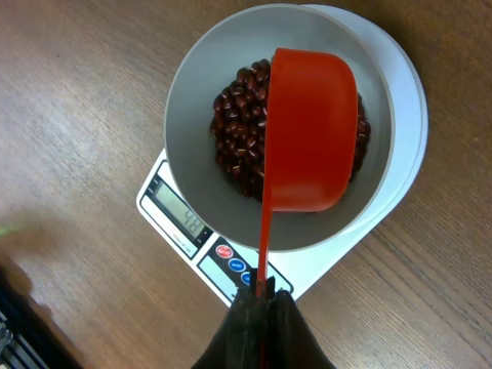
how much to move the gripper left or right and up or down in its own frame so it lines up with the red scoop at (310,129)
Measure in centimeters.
1.1 cm to the right, then 4.8 cm up
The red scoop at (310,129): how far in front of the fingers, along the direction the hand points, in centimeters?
1.4 cm
